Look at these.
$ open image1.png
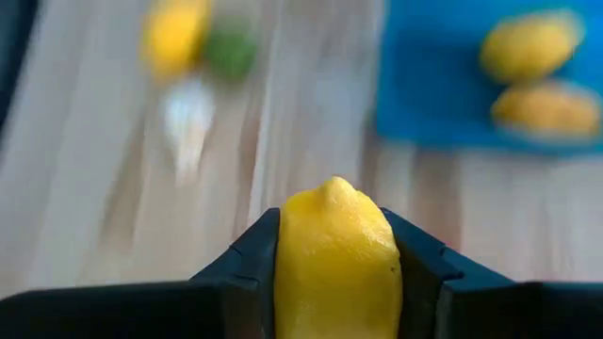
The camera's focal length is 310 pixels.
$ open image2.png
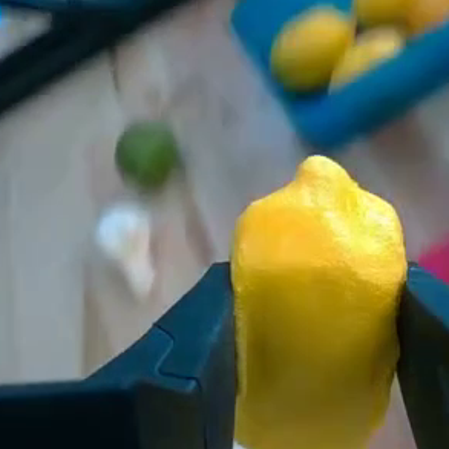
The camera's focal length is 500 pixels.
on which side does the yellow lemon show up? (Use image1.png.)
right
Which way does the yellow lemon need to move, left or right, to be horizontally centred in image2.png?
left
